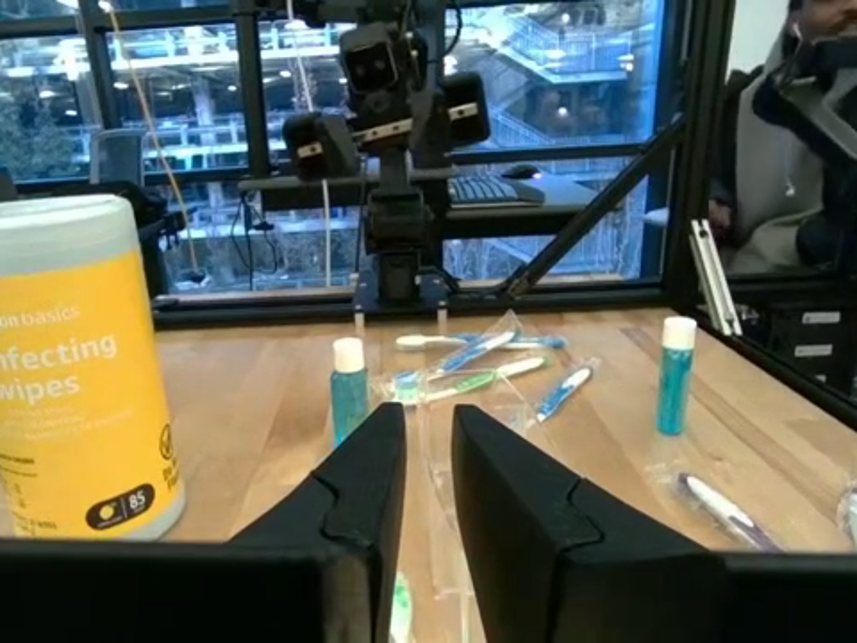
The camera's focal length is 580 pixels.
Is the yellow cylindrical canister inside the sphere of radius 490 millimetres centered on the gripper fingertips?
=> yes
In camera-relative terms, what left/right, up/down and forward/back movement carries the yellow cylindrical canister @ 34,259 to the position of the white cap @ 677,340?
=> right by 404 millimetres, down by 44 millimetres and forward by 150 millimetres
